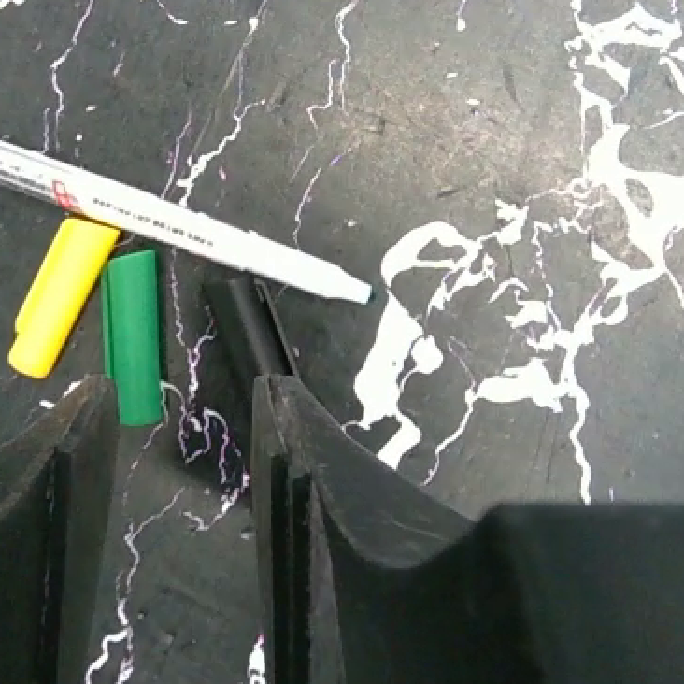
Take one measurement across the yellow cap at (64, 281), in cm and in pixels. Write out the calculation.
True size ≈ 4.1 cm
Opposite edges: (20, 372), (93, 223)
Size in the image = √((93 − 20)² + (372 − 223)²) = 166 px
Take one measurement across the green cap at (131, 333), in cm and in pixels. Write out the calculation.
True size ≈ 4.1 cm
Opposite edges: (128, 255), (135, 425)
Size in the image = √((135 − 128)² + (425 − 255)²) = 170 px
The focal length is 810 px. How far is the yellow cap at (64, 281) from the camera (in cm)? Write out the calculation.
Depth = focal length × true size ÷ size in the image = 810 × 4.1 ÷ 166 = 20.0 cm
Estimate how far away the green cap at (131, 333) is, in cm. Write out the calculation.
Depth = focal length × true size ÷ size in the image = 810 × 4.1 ÷ 170 = 19.5 cm
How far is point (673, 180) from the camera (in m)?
0.180
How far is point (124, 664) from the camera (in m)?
0.212
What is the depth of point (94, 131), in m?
0.200
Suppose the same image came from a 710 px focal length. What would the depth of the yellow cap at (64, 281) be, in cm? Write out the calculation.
Depth = focal length × true size ÷ size in the image = 710 × 4.1 ÷ 166 = 17.5 cm
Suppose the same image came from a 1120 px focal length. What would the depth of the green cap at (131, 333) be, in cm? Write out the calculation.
Depth = focal length × true size ÷ size in the image = 1120 × 4.1 ÷ 170 = 27.0 cm
